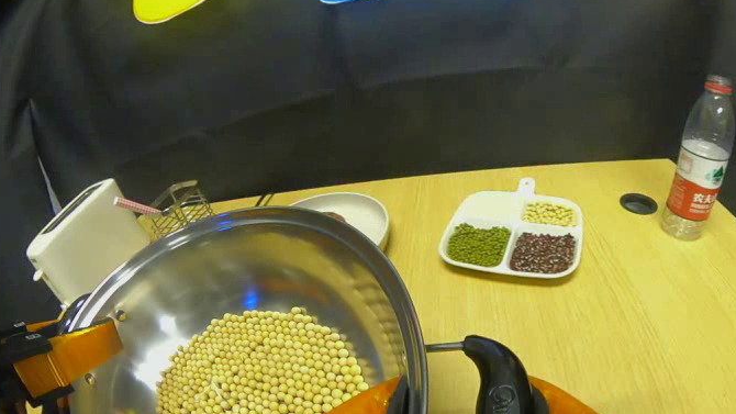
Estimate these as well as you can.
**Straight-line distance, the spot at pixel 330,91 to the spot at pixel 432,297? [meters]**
0.417

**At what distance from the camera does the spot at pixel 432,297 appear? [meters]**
0.354

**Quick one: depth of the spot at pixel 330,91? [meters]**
0.574

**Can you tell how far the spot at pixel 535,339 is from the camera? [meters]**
0.267

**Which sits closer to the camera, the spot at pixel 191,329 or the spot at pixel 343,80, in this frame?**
spot at pixel 191,329

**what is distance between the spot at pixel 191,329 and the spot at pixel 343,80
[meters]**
0.473

